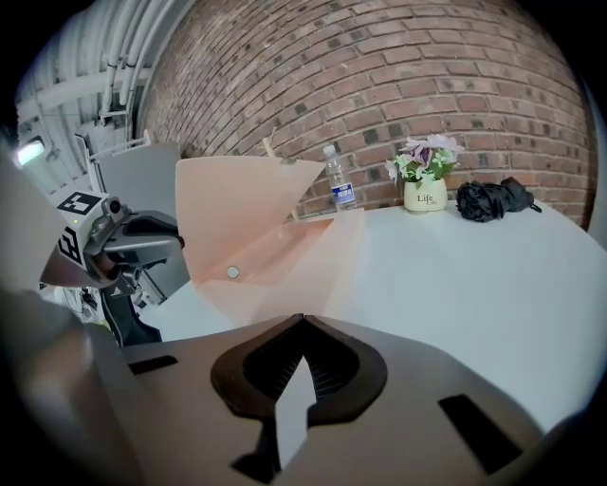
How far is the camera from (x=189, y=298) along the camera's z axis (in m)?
0.35

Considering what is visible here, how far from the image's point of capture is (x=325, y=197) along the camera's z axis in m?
0.52

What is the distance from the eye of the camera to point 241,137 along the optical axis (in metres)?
0.52

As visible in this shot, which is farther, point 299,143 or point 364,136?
point 299,143

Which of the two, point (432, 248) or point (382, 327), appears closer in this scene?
point (382, 327)

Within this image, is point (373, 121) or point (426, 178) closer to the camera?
point (426, 178)

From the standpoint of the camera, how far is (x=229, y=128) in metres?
0.51

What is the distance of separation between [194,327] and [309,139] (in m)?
0.63

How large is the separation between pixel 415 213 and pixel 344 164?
0.27m

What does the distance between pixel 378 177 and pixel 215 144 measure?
0.79 metres

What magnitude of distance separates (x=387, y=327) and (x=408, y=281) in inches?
3.10

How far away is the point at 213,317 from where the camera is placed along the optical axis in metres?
0.25

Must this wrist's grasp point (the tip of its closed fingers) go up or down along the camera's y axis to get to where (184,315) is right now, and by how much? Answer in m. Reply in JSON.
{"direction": "down", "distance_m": 0.134}

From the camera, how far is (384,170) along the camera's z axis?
387mm

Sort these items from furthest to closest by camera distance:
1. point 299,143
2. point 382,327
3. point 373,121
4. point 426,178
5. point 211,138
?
point 211,138 → point 299,143 → point 373,121 → point 426,178 → point 382,327

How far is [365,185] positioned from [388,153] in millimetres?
126

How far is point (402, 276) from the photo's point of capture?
18.7cm

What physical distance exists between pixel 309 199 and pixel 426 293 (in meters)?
0.50

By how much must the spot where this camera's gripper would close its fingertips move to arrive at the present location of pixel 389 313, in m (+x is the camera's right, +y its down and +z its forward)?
(0.113, 0.033, 0.043)

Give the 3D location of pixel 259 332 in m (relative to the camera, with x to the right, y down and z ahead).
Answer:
(-0.027, 0.055, 0.078)

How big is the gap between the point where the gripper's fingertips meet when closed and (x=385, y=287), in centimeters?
14.9

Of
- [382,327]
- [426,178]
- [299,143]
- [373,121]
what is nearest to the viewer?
[382,327]

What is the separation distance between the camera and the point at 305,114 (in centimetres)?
38.5

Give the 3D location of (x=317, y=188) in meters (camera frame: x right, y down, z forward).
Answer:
(0.053, -0.210, 0.519)

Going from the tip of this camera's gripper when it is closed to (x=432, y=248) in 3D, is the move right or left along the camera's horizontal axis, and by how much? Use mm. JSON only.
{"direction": "right", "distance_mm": 235}

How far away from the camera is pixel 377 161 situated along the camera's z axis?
382 mm

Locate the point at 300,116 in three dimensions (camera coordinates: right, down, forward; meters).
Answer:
(-0.011, -0.439, 0.395)
